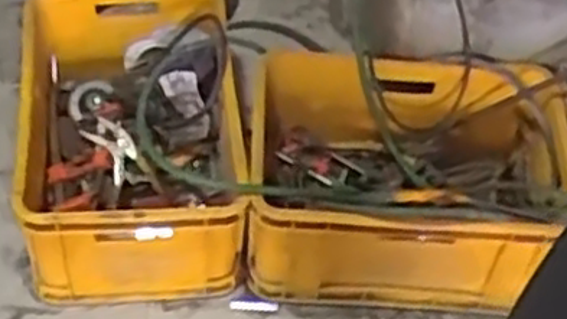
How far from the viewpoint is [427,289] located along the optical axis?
1634mm

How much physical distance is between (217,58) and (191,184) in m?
0.259

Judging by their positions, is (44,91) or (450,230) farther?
(44,91)

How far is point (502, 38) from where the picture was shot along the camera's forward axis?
168.4 cm

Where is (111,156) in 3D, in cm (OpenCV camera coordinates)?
(-31.1, -0.5, 168.8)

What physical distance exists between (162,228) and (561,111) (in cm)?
74.1

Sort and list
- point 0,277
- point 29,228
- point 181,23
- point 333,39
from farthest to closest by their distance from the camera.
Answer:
point 333,39, point 181,23, point 0,277, point 29,228

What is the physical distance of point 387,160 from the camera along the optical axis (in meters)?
1.840

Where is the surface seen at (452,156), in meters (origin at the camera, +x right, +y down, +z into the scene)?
(0.333, -0.006, 1.853)

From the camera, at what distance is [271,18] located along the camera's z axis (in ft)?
6.968

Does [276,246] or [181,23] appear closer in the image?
[276,246]

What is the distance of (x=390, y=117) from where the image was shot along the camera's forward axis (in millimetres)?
1763

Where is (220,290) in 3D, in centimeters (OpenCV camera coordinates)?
(-11.2, 23.2, 166.2)

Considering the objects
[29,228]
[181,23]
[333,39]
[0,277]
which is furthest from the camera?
[333,39]

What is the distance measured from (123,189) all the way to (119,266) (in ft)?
0.603

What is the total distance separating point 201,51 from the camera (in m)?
1.733

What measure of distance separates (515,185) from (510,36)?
0.268m

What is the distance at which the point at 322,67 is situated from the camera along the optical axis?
1.784 metres

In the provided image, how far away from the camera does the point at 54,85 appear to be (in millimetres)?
1822

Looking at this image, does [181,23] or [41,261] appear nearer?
[41,261]

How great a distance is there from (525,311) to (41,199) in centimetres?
124.4

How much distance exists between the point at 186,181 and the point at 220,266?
166mm

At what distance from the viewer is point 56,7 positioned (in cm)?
177.9
